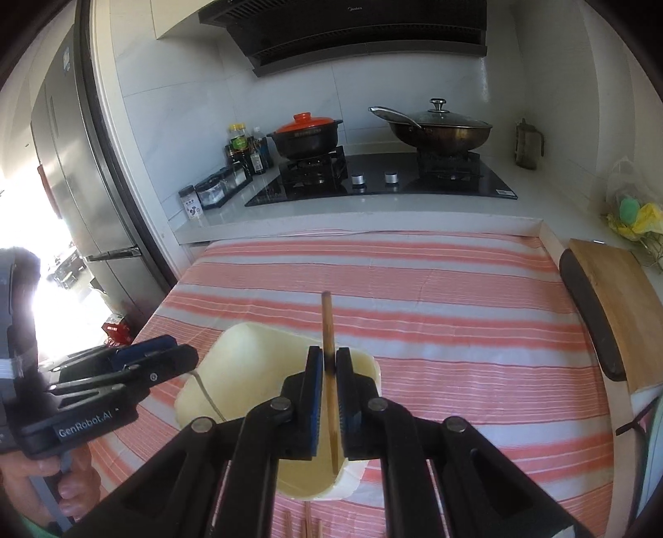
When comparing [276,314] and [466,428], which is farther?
[276,314]

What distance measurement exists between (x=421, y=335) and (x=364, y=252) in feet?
0.741

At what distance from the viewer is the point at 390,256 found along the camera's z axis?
0.482m

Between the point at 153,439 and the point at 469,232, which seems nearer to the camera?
the point at 153,439

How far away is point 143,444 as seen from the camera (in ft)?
0.846

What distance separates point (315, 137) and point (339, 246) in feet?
1.279

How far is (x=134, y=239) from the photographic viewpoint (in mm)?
704

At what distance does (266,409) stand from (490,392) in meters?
0.291

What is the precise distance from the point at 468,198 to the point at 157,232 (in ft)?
2.872

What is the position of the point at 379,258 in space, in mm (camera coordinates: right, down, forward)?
(101, -53, 483)

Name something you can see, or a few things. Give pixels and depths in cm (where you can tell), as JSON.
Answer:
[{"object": "container", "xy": [249, 344], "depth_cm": 25.3}, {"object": "wooden chopstick", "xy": [326, 319]}, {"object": "fridge", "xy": [83, 186]}, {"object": "wooden cutting board", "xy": [613, 298]}]

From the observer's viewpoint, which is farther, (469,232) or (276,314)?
(469,232)

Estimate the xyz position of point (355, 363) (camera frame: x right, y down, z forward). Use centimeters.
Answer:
(2.3, 6.4, 20.1)

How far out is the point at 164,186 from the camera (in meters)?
0.649

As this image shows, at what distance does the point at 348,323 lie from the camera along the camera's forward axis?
379 mm

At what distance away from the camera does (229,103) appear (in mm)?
867

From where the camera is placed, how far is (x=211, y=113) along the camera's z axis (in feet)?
2.570

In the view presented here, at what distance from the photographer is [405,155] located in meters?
0.822
